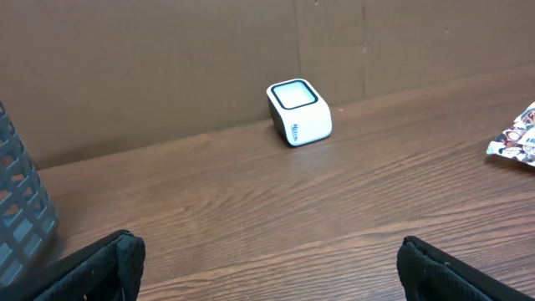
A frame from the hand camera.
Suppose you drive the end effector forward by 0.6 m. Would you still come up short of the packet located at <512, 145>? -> no
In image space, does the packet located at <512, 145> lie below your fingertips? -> no
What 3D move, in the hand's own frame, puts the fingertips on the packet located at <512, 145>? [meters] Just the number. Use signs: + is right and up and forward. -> 0.316, -0.075, 0.247
